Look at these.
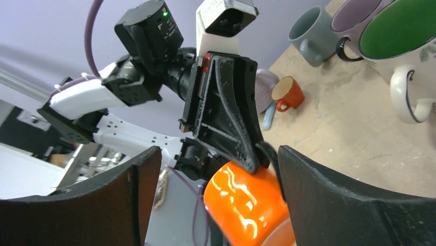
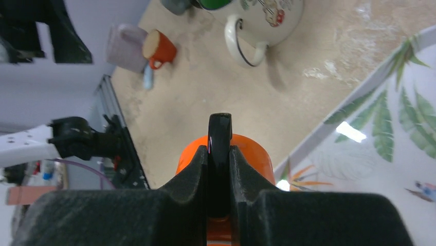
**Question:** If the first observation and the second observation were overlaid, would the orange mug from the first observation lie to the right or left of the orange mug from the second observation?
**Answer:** right

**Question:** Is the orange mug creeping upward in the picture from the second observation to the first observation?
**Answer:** no

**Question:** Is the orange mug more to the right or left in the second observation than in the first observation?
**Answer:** left

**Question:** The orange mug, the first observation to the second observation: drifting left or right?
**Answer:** left

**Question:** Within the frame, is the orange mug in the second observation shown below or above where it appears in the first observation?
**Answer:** above

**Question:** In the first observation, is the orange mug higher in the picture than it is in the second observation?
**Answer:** no

